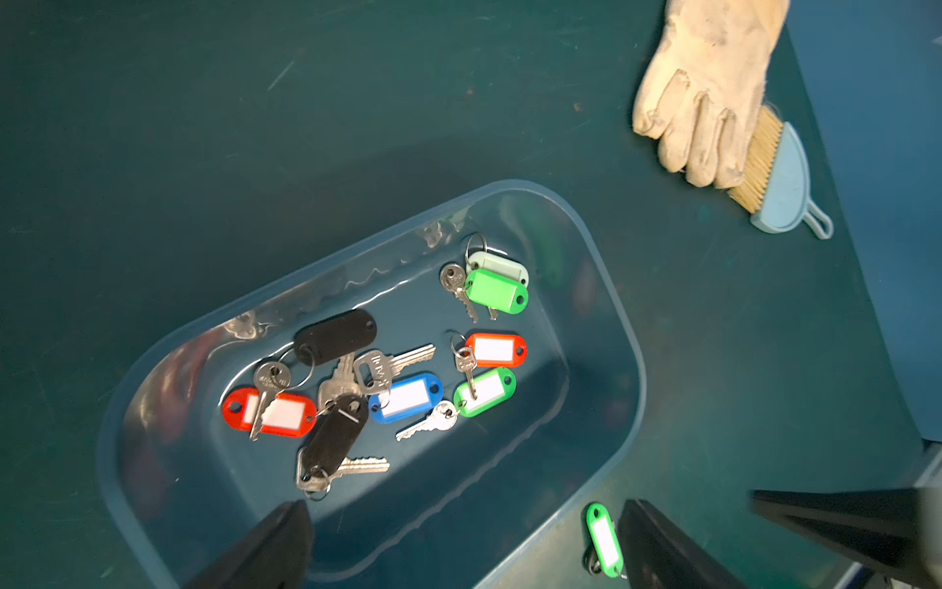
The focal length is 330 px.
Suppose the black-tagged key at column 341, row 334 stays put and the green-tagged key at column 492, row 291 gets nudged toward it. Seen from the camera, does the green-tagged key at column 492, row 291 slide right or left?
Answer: left
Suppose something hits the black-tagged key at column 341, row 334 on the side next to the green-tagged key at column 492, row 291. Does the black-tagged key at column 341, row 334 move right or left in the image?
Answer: left
